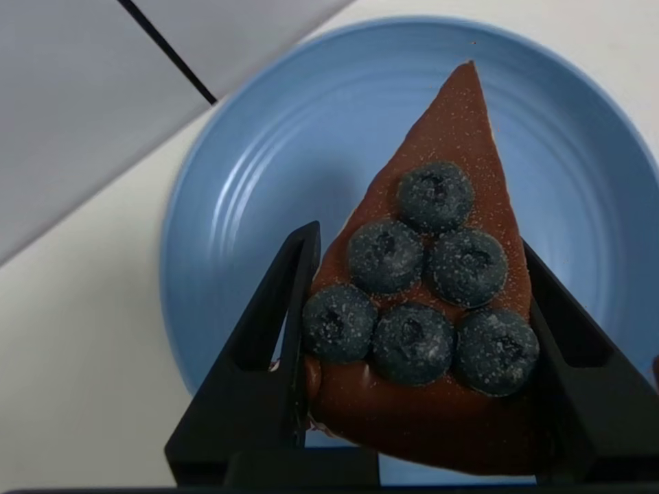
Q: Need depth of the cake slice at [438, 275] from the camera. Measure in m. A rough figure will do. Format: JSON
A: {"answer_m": 0.09}
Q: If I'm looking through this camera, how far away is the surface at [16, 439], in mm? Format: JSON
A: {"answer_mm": 214}
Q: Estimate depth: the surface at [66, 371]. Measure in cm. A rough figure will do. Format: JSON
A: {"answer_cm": 22}
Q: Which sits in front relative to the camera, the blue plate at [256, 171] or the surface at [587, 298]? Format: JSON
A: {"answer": "surface at [587, 298]"}
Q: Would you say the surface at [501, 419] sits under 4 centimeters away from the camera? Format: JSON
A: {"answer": false}
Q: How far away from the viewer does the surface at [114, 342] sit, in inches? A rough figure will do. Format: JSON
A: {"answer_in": 8}
